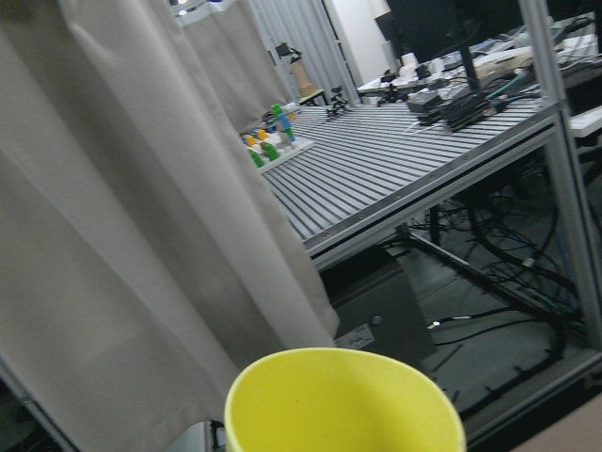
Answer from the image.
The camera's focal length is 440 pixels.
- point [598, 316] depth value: 1009 millimetres
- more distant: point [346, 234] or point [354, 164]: point [354, 164]
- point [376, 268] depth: 1100 millimetres
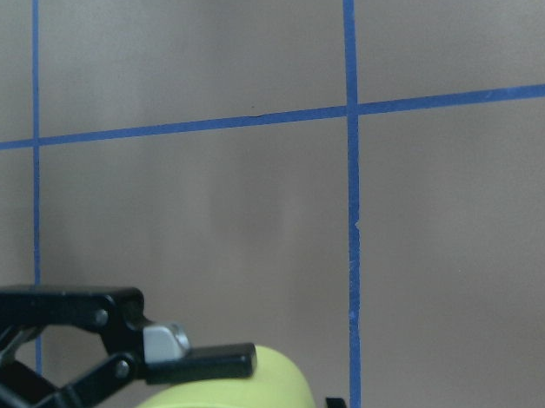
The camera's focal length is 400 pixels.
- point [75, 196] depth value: 479 millimetres
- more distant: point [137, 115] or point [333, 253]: point [137, 115]
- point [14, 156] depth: 516 millimetres
